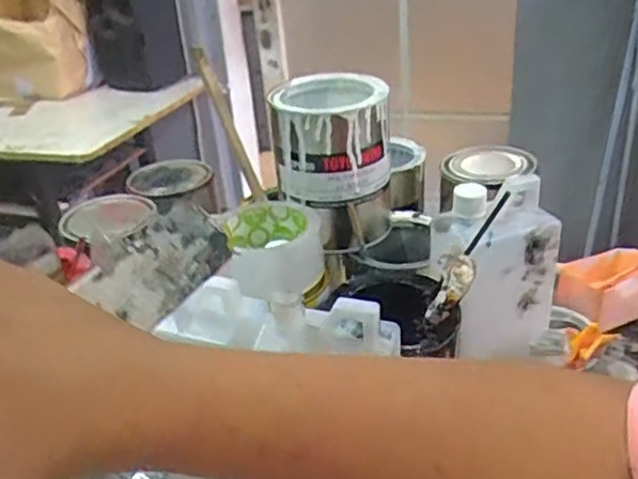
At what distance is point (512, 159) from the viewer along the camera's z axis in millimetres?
783

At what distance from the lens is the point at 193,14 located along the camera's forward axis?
6.415 feet

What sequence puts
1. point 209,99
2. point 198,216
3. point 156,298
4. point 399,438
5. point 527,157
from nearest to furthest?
point 399,438
point 156,298
point 198,216
point 527,157
point 209,99

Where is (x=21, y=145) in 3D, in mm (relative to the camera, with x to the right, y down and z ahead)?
(-710, -223, 1573)

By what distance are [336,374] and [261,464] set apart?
0.138ft

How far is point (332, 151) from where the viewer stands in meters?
0.561

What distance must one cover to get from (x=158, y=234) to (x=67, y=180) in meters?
1.455

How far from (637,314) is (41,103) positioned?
64.45 inches

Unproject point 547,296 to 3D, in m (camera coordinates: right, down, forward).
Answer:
(0.201, 0.050, 0.578)

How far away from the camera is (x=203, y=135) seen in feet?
7.092

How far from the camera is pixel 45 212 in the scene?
1.625 m

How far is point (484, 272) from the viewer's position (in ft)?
1.776

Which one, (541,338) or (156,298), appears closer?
(156,298)

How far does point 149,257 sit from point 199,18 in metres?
1.808

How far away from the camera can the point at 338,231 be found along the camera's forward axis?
60.4cm

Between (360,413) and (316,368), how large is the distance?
23 millimetres

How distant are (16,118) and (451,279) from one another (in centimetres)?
163.9

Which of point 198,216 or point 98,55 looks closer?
point 198,216

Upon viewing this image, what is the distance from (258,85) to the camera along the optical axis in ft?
7.214

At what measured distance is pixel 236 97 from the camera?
82.50 inches

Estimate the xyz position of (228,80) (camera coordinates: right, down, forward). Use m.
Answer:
(-0.287, -0.501, 2.078)

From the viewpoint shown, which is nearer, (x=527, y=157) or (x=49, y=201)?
(x=527, y=157)

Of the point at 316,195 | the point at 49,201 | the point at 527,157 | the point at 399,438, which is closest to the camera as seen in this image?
the point at 399,438
